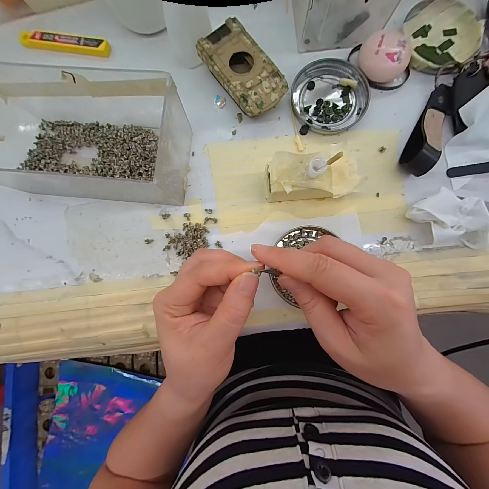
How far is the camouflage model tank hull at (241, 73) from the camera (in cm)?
22.4
